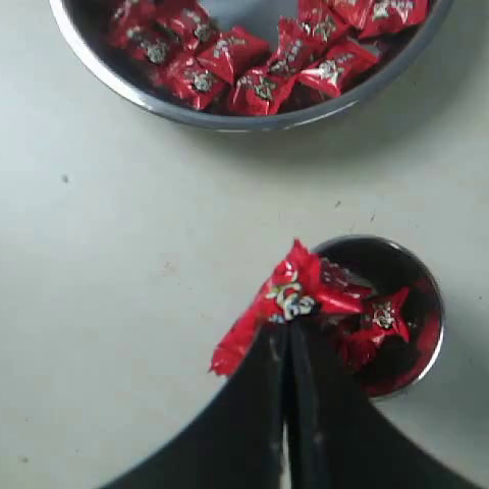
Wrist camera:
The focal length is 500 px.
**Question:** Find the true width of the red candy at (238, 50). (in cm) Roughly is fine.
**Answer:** 2cm

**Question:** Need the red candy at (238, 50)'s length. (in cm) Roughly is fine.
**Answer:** 3cm

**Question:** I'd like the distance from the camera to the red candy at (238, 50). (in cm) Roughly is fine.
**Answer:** 29cm

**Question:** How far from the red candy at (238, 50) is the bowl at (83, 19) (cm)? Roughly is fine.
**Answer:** 9cm

